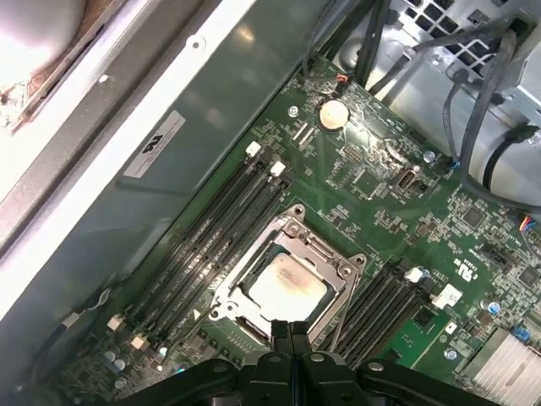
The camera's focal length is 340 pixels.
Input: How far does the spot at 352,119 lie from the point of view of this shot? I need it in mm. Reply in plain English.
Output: The camera is 236 mm from the spot at 352,119.
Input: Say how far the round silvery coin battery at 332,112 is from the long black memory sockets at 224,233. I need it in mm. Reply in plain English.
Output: Roughly 112 mm in a straight line.
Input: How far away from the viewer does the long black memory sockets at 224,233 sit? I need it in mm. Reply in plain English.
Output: 234 mm or so.
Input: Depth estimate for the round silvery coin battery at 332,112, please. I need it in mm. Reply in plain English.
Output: Its depth is about 230 mm.
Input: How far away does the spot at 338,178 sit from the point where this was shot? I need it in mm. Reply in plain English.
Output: 236 mm or so.
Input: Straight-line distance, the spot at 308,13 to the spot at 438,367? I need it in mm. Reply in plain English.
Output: I get 246 mm.
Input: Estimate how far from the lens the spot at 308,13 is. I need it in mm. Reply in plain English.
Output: Approximately 176 mm.
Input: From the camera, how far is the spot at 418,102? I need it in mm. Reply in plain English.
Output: Roughly 249 mm.
